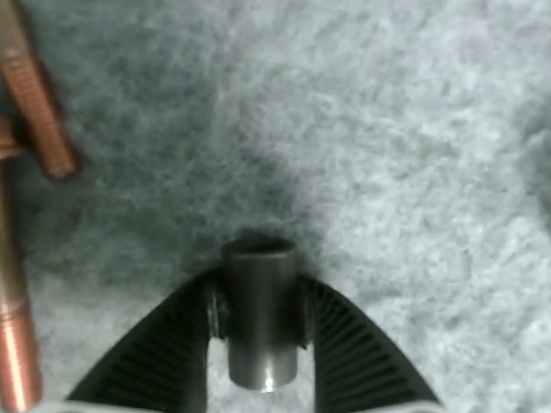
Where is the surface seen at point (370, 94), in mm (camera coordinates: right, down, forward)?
(24, -28, 110)

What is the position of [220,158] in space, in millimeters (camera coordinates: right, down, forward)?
(-14, -12, 111)

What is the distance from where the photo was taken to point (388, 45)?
10.8 cm

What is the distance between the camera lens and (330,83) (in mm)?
109

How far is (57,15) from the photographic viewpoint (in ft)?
0.342

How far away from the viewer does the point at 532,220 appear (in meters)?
0.117

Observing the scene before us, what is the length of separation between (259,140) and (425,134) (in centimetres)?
4.2

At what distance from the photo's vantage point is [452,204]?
0.115m

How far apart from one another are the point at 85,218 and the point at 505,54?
11.2cm

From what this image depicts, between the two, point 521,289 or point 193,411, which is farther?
point 521,289

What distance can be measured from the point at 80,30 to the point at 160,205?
45 millimetres

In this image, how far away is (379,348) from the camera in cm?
9.2

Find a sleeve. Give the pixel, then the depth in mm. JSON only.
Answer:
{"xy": [258, 324], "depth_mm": 103}

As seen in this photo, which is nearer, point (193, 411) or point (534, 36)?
point (193, 411)

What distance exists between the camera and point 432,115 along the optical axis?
11.2 cm

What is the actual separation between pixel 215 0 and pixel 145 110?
1.21 inches

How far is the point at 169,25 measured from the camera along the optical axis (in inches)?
4.16

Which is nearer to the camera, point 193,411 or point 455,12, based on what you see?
point 193,411
